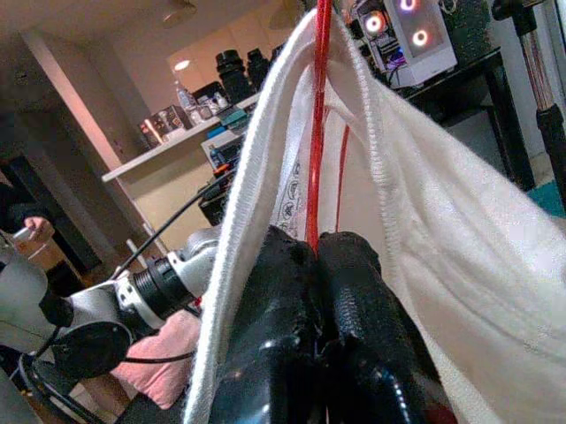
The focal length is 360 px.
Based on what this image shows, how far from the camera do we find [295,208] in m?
0.117

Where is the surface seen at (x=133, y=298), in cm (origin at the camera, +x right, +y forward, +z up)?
(-14.3, 34.1, -8.8)

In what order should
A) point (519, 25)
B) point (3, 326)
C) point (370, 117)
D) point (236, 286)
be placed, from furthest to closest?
point (519, 25), point (3, 326), point (370, 117), point (236, 286)

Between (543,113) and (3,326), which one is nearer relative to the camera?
(3,326)

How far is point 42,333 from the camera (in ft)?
0.991

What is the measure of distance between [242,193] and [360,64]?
7.1cm

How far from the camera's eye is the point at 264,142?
0.274 feet

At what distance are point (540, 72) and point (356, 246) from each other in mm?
631

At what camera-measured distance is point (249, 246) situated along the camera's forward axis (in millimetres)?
71

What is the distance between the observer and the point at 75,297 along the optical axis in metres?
0.331

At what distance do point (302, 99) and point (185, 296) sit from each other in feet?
0.944

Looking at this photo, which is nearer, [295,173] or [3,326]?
[295,173]

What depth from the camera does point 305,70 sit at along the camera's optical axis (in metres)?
0.106

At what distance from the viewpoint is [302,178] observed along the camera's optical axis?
119 millimetres

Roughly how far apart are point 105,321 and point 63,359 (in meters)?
0.047

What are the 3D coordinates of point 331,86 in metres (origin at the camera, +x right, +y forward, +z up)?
(0.017, 0.119, 0.040)

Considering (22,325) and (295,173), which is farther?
(22,325)

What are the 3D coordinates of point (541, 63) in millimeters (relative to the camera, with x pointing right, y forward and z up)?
(392, 533, 216)

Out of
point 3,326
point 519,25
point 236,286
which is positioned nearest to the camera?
point 236,286

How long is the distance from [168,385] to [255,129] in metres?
1.030

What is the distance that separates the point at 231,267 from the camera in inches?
2.61

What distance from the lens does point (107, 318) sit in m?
0.326

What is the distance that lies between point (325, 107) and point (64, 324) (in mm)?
311
